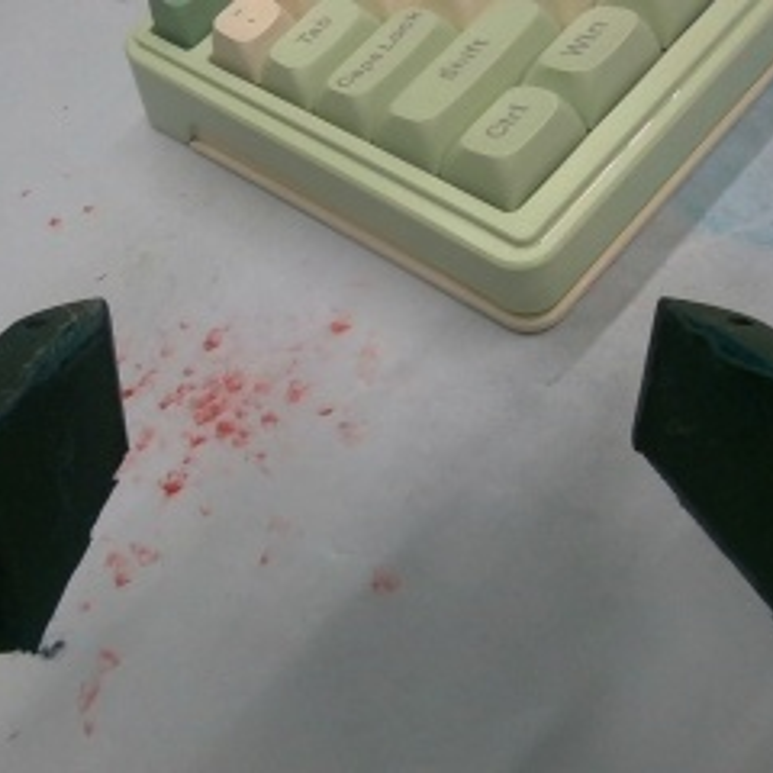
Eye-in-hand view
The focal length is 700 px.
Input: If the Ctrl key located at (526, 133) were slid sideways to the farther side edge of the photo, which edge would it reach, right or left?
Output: left
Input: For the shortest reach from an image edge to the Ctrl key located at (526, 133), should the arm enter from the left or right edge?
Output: right
